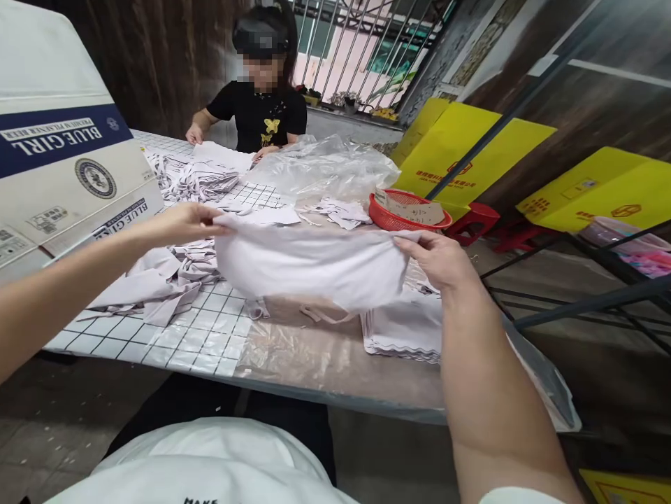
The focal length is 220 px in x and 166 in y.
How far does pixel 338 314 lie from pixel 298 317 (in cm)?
8.7

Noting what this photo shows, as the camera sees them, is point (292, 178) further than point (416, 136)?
No

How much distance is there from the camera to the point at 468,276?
301mm

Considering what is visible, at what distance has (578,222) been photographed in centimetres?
208.0

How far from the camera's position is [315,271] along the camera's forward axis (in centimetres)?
34.2

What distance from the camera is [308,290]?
13.58 inches

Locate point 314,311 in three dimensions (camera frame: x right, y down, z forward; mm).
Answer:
(-48, 167, 470)

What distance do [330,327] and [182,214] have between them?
1.272 feet

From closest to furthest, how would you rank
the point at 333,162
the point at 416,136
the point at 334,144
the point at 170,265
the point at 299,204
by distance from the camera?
1. the point at 170,265
2. the point at 299,204
3. the point at 333,162
4. the point at 334,144
5. the point at 416,136

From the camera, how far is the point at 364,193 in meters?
0.95

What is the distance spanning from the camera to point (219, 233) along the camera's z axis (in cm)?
27.6

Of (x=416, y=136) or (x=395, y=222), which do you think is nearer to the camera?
(x=395, y=222)

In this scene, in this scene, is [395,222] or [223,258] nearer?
[223,258]

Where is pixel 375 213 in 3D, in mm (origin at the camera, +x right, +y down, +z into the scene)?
(136, -189, 863)

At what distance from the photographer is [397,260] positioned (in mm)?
355

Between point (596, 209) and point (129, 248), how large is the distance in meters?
2.75

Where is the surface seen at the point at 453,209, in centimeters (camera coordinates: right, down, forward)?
(94.1, -46.2, 205.8)

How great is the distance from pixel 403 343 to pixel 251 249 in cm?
36.9

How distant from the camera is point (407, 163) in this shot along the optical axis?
1.66m

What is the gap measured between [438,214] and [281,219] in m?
0.62

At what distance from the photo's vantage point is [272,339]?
0.40 metres

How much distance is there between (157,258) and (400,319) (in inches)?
19.86

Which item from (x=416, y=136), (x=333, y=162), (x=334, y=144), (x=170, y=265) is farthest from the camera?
(x=416, y=136)
